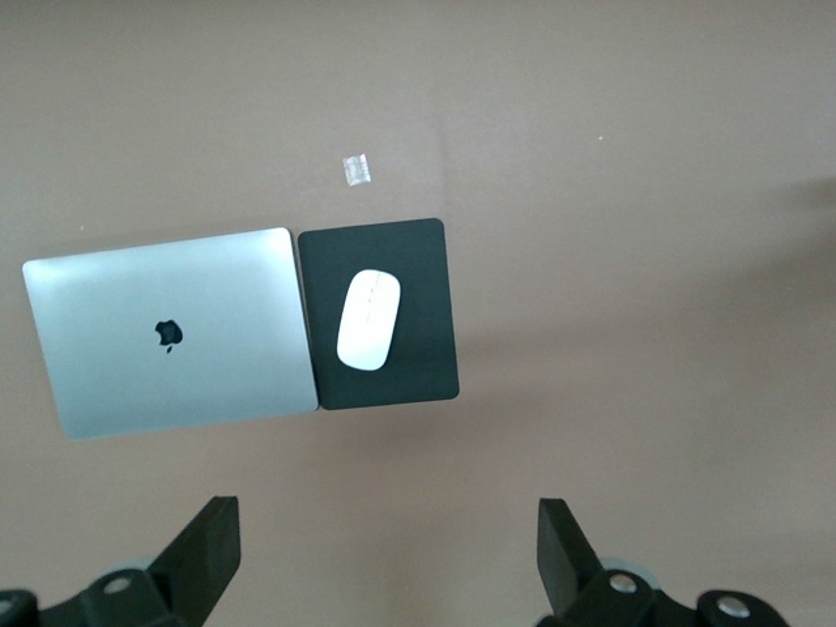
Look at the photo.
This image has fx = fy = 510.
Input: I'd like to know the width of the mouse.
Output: I'd say 0.058m.
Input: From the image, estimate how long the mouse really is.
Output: Roughly 0.113m.
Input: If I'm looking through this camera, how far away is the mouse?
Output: Maybe 0.554m.
